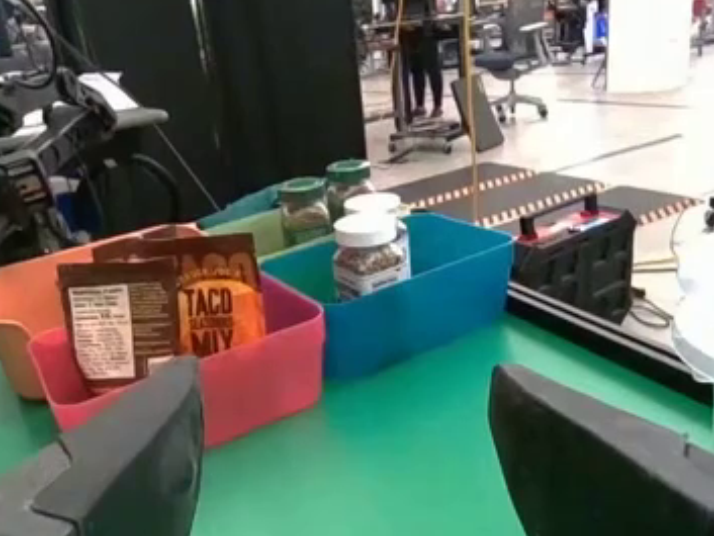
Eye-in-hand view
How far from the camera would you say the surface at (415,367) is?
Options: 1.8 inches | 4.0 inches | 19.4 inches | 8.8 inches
19.4 inches
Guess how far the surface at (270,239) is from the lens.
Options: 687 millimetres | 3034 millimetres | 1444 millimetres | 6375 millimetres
687 millimetres
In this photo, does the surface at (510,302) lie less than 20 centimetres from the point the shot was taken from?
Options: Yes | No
No
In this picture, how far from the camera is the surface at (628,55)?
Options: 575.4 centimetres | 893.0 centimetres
575.4 centimetres
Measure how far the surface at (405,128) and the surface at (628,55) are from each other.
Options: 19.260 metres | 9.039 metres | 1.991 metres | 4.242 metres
1.991 metres
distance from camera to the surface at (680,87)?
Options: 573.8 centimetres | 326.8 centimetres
573.8 centimetres
